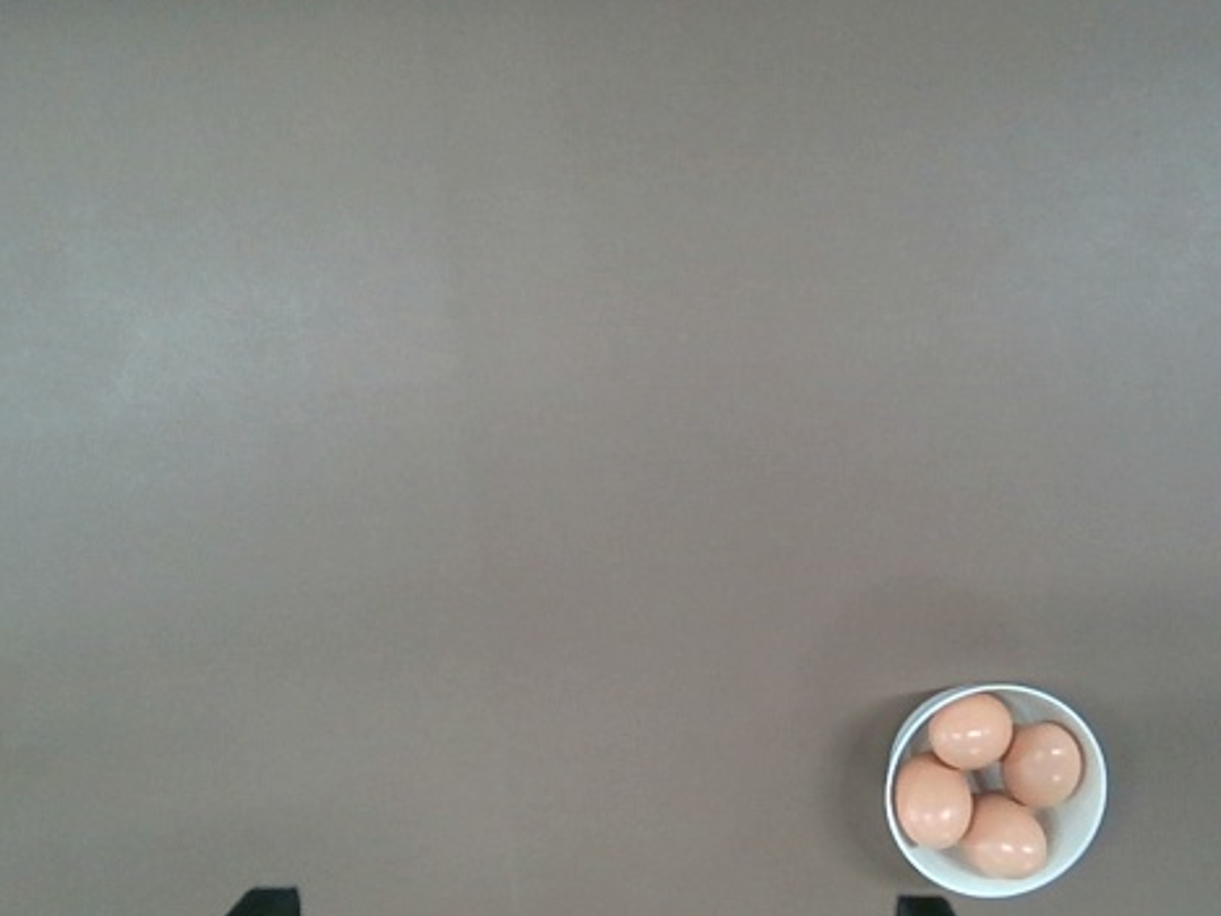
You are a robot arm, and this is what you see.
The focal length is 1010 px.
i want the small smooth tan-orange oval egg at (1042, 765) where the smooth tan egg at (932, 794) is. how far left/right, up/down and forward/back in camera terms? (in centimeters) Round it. 6 cm left; 1 cm down; 1 cm back
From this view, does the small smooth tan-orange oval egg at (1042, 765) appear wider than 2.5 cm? yes
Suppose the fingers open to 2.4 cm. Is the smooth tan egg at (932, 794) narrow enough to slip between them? no
